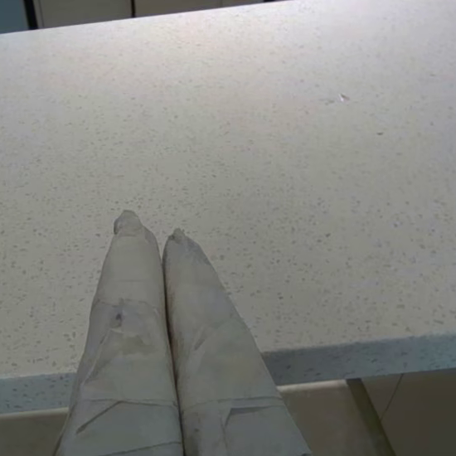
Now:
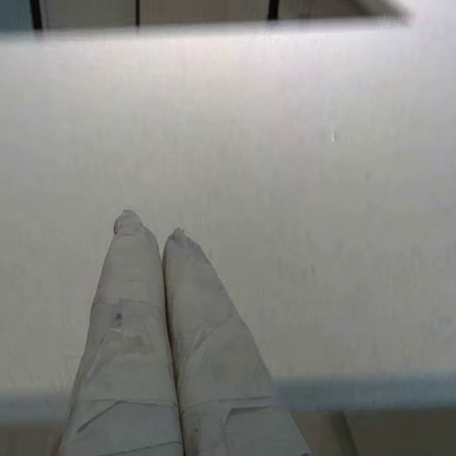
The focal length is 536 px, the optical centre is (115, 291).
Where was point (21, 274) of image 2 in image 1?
[19, 258]
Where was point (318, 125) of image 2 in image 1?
[324, 90]
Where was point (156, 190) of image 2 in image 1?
[157, 165]
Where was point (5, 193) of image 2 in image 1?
[0, 179]
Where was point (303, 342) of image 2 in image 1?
[321, 307]
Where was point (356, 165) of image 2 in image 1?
[366, 126]
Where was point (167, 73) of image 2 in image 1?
[163, 52]
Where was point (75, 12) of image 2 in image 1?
[70, 14]
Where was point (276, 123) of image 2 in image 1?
[279, 91]
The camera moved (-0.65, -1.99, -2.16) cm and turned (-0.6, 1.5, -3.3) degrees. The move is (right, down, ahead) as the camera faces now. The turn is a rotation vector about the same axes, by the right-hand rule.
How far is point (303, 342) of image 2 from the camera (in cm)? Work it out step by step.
Match in image 1: (321, 307)
Lens distortion: small
With the camera's turn undone = (321, 307) rotated by (0.6, -1.5, 3.3) degrees = (304, 313)
Shift in y = 313 − 342 = -29 px
Pixels from centre = 313 − 291 = 22 px
Depth = (focal length × move down − pixels from centre × move ahead) / shift = (536 × (-1.99) − 22 × (-2.16)) / (-29) = (-1066.64 − (-47.52)) / (-29) = -1019.12 / (-29) = 35.1 cm
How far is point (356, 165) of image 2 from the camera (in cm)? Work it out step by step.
Match in image 1: (366, 126)
Lens distortion: small
With the camera's turn undone = (366, 126) rotated by (0.6, -1.5, 3.3) degrees = (359, 136)
Shift in y = 136 − 165 = -29 px
Pixels from centre = 136 − 291 = -155 px
Depth = (focal length × move down − pixels from centre × move ahead) / shift = (536 × (-1.99) − (-155) × (-2.16)) / (-29) = (-1066.64 − 334.8) / (-29) = -1401.44 / (-29) = 48.3 cm
